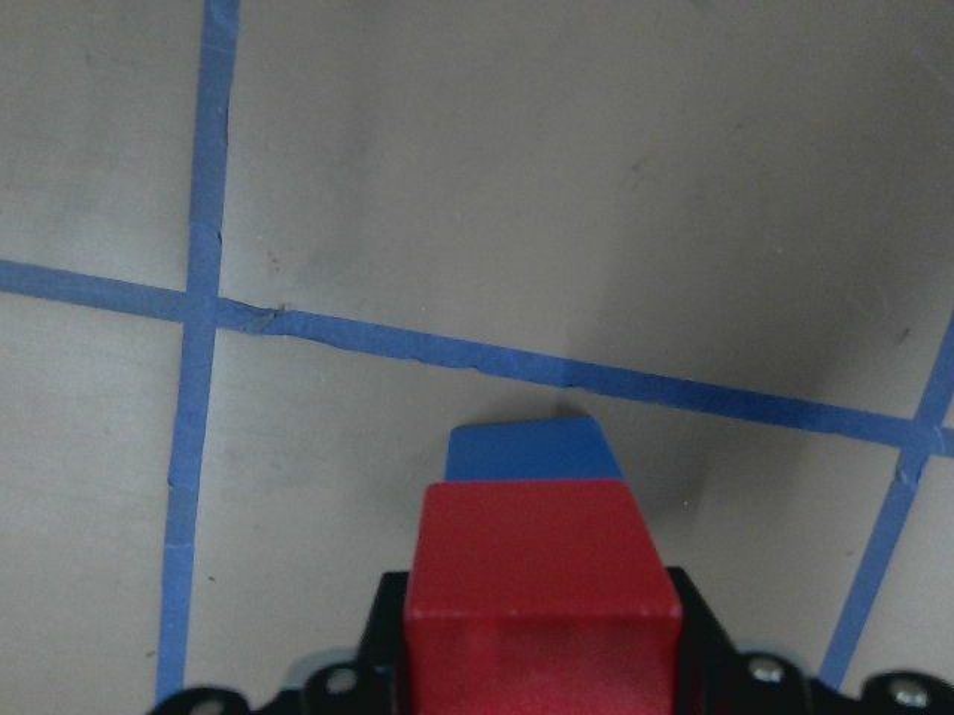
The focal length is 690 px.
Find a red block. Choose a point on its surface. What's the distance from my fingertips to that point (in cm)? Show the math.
Where the fingertips would meet: at (531, 608), depth ≈ 16.0 cm
Red block: at (544, 611), depth ≈ 12.1 cm
Ahead = object depth - fingertip depth = 12.1 - 16.0 = -3.9 cm
Right of the fingertips ≈ -0.1 cm
Down from the fingertips ≈ -1.4 cm
Total distance = √(ahead² + right² + down²) = √((-3.9)² + (-0.1)² + (-1.4)²) = 4.1 cm
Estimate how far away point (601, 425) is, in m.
0.226
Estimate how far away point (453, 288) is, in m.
0.213
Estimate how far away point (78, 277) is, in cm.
21.3
